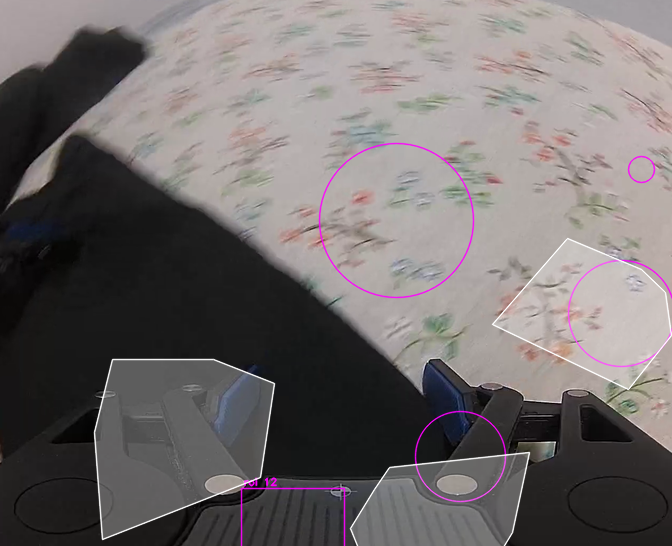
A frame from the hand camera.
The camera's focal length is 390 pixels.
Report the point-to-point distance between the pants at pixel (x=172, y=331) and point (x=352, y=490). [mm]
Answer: 168 mm
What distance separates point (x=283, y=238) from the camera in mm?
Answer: 219 mm
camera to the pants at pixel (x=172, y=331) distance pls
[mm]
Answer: 198 mm
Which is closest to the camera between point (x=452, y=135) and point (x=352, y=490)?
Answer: point (x=352, y=490)
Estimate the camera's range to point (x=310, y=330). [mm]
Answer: 167 mm
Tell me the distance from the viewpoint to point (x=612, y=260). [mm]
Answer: 162 mm
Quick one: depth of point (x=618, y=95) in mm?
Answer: 215 mm
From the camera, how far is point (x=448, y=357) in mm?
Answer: 163 mm
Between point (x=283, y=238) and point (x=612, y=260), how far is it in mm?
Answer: 177 mm
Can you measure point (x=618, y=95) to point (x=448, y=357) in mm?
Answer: 237 mm
